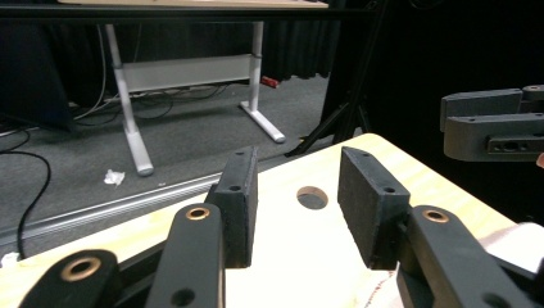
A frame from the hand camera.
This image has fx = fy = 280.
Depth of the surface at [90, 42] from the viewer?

5.0 feet

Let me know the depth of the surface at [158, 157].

4.7 feet

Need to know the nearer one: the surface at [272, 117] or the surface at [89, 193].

the surface at [89, 193]

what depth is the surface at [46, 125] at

4.2 feet

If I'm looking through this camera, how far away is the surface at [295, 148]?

5.3 feet

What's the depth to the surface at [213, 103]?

6.3 feet

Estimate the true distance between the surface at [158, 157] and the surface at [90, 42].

2.5 feet

